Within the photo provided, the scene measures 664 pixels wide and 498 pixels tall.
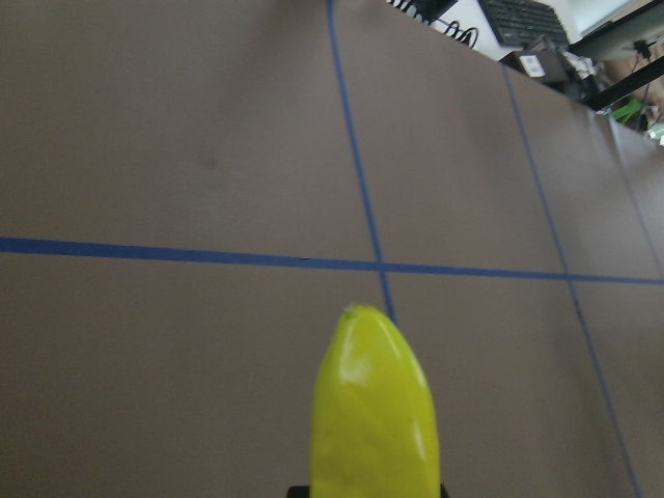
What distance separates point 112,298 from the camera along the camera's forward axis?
33.8 cm

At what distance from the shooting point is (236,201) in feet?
1.393

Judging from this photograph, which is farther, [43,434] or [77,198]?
[77,198]

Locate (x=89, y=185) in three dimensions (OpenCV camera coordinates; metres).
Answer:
(-0.178, -0.048, 0.353)

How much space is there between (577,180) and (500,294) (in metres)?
0.399

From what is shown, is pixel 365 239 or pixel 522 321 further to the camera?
pixel 522 321

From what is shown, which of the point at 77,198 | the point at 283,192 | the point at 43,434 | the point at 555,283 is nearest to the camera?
the point at 43,434

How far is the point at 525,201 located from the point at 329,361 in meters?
0.676

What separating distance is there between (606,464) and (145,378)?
24.24 inches

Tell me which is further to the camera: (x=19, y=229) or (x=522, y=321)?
(x=522, y=321)

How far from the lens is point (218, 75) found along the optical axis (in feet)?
1.502

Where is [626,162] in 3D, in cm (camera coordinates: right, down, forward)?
(65.8, -19.9, 107.5)

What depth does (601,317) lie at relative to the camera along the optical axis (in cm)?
76.5

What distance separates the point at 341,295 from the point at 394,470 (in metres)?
0.343

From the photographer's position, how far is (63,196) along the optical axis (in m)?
0.340

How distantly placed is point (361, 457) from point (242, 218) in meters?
0.323

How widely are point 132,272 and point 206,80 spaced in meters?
0.201

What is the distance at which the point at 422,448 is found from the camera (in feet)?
0.399

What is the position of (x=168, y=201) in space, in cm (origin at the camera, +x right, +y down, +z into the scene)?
(-13.1, -4.0, 38.6)

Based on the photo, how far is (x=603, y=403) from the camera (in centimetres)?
68.5

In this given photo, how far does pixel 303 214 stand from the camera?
467 mm

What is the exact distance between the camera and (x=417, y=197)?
1.910 feet

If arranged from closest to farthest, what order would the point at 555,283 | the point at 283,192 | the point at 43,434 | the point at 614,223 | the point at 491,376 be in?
the point at 43,434 < the point at 283,192 < the point at 491,376 < the point at 555,283 < the point at 614,223
